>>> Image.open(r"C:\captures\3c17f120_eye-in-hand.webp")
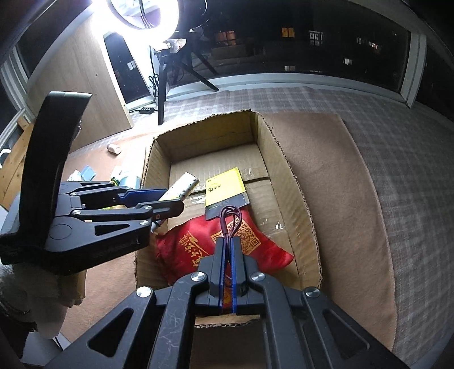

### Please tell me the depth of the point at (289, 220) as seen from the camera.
approx. 192 mm

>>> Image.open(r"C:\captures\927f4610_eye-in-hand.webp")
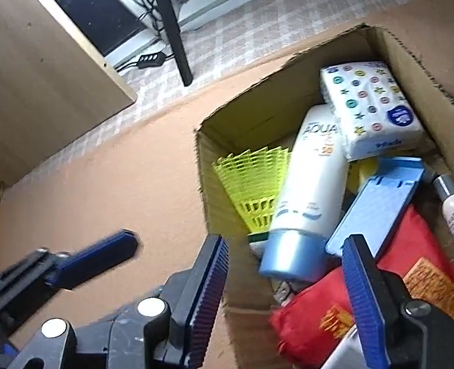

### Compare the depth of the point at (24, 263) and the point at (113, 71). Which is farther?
the point at (113, 71)

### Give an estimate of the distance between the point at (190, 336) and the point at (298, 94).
approx. 227 mm

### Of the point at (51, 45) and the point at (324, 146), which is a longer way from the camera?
the point at (51, 45)

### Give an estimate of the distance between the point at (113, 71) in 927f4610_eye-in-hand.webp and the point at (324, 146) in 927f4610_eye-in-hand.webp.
approx. 372 mm

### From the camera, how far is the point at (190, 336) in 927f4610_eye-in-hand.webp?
approx. 76 mm

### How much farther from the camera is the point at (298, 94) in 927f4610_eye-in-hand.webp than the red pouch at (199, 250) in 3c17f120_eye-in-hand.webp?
107 mm

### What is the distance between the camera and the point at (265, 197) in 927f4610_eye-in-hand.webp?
approx. 244 mm

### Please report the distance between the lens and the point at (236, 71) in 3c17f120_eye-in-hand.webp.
approx. 425 mm

